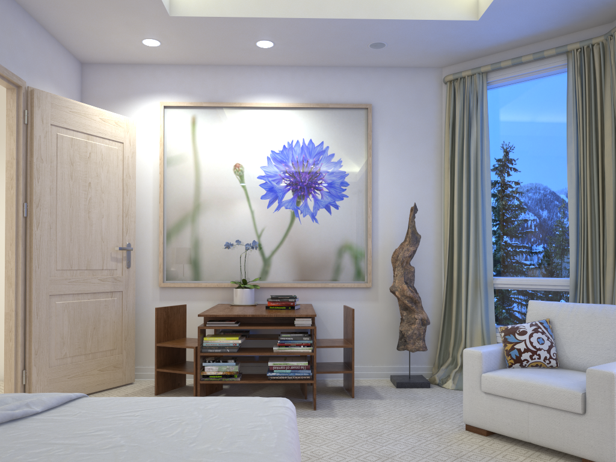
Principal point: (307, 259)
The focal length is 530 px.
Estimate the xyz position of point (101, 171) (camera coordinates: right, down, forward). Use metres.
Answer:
(-1.47, -0.63, 3.79)

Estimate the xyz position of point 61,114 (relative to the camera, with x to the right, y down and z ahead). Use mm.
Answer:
(-1626, -955, 3507)

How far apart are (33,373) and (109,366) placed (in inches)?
23.3

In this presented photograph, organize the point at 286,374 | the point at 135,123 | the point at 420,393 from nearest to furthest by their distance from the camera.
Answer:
the point at 286,374 < the point at 420,393 < the point at 135,123

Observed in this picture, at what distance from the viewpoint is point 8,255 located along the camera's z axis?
3.27m

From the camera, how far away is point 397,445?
269cm

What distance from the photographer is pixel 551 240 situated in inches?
149

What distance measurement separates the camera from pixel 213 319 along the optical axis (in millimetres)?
3530

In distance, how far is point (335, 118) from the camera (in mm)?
4258

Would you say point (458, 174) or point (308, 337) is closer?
point (308, 337)

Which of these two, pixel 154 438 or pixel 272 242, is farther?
pixel 272 242

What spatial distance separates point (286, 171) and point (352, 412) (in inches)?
77.2

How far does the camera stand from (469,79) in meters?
4.08

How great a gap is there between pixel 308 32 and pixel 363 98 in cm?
82

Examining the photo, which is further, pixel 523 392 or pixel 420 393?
pixel 420 393

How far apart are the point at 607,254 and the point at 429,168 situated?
1.46 meters

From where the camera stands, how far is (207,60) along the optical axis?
4.15 metres

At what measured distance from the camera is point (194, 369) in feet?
11.7

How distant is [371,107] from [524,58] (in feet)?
3.77

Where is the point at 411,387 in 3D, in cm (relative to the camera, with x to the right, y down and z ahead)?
(76, 95, 394)

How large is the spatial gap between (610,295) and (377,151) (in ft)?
6.43

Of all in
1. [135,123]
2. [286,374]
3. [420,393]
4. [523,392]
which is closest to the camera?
[523,392]

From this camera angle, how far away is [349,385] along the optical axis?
12.3 feet
